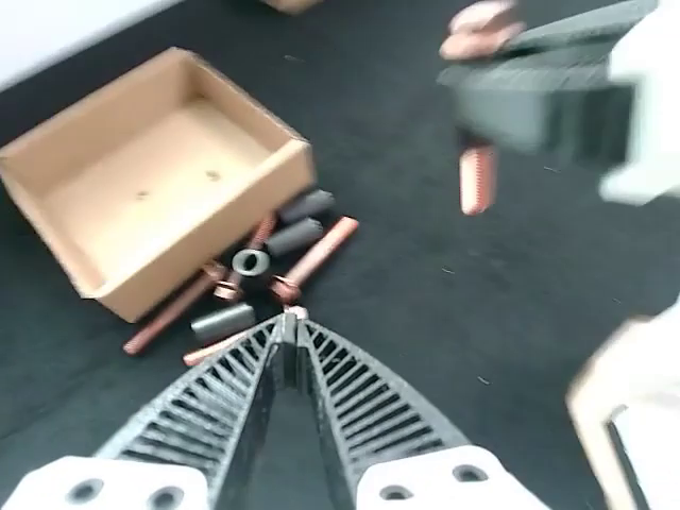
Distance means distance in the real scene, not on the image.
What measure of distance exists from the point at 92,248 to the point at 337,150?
190 millimetres

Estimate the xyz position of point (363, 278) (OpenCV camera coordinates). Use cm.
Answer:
(1.4, 1.6, 30.4)

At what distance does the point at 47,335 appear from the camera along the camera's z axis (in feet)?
1.02

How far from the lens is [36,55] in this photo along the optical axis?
1.429 ft

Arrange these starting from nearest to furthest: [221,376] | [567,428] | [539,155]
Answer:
1. [221,376]
2. [567,428]
3. [539,155]

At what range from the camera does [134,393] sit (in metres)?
0.28

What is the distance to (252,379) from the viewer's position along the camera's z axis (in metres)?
0.10

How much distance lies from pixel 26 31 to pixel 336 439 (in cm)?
48.8

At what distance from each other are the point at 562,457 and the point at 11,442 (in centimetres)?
30.2

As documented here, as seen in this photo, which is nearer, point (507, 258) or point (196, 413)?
point (196, 413)

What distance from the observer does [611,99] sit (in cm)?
11.1

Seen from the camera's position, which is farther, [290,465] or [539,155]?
[539,155]

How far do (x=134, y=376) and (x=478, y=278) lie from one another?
21.6 cm

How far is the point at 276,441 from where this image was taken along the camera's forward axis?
0.26 metres

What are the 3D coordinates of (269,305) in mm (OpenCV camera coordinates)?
(-45, 32, 302)

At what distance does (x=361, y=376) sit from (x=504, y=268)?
0.22 metres

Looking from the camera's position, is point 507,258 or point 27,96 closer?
point 507,258

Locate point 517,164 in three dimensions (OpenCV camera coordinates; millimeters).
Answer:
(124, -63, 338)

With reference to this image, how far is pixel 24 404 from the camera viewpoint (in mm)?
286

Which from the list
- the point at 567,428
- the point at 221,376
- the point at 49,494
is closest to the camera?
the point at 49,494

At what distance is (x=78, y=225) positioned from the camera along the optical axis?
13.91 inches

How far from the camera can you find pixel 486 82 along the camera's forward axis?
0.14m

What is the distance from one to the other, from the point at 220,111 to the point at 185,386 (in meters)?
0.32
